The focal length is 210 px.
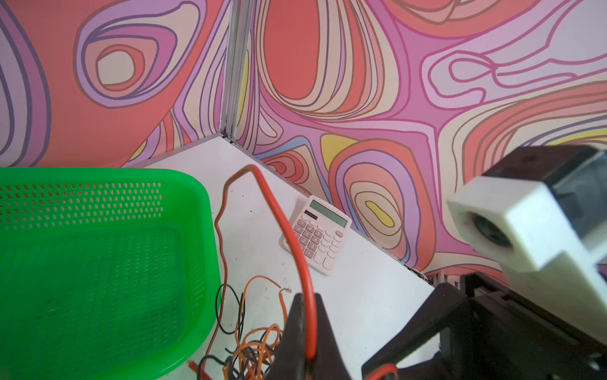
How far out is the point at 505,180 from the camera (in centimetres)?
9.1

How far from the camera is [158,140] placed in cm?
50.7

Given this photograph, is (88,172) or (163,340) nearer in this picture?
(163,340)

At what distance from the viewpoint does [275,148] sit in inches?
25.32

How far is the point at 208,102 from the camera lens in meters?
0.580

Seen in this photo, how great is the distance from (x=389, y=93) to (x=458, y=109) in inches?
5.00

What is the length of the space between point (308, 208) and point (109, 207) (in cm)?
36.5

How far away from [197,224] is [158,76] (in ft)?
1.036

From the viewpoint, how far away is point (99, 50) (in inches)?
13.41

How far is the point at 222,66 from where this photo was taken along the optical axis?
0.556 m

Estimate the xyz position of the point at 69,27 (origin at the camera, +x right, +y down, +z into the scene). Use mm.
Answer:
(-336, -211, 301)

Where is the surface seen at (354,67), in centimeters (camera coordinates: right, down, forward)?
(10.4, -23.4, 44.8)

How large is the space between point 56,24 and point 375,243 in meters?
0.739

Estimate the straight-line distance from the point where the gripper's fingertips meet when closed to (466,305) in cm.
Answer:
10.6

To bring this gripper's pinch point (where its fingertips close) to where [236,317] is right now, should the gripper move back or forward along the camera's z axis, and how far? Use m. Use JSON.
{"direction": "forward", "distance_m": 0.239}

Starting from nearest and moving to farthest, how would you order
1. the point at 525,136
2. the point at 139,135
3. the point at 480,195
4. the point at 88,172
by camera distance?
the point at 480,195 < the point at 88,172 < the point at 525,136 < the point at 139,135

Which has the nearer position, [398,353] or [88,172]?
[398,353]

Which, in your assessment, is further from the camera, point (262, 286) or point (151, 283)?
point (262, 286)

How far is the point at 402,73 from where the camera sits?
1.351 feet

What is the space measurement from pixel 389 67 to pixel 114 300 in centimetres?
57.9

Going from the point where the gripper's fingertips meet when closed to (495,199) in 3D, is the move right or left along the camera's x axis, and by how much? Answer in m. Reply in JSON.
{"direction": "right", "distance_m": 0.081}

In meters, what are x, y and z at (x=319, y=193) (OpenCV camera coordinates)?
(0.041, 0.018, 0.642)

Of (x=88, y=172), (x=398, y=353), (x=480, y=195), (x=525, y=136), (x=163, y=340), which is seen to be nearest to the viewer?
(x=480, y=195)

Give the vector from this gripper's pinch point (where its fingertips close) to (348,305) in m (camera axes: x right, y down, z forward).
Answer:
(0.084, 0.165, 0.317)

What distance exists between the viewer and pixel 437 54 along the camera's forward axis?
1.233ft

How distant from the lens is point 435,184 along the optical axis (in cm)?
47.3

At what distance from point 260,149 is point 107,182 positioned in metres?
0.404
